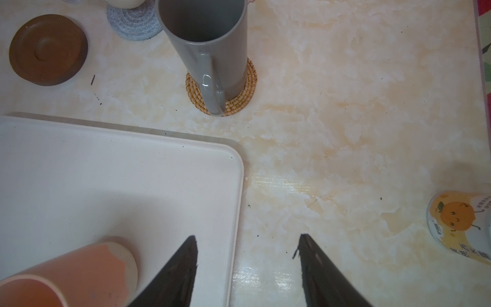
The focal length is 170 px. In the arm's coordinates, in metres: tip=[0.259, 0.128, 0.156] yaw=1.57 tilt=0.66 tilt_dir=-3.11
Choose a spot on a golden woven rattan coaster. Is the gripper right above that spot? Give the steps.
Golden woven rattan coaster: at (240, 100)
Spot straight below the gripper: (248, 206)
Offset right in the picture ≈ -0.010 m
Offset up in the picture ≈ 0.143 m
Picture right, in the arm's axes = (cos(yaw), sin(yaw)) = (cos(1.57), sin(1.57)) = (0.001, 1.000)
Picture up, in the arm's axes = (-sin(yaw), cos(yaw)) = (-1.000, 0.001)
Move = offset right · picture right + offset up · picture up = -0.010 · (0.001, 1.000) + 0.143 · (-1.000, 0.001) = (-0.143, -0.010) m
Goal = tip + move = (0.259, 0.128) + (-0.143, -0.010) = (0.116, 0.118) m
Distance to move = √((-0.143)² + (-0.010)²) = 0.143 m
Lined up (within 0.02 m)? 0.143 ≥ 0.02, so no
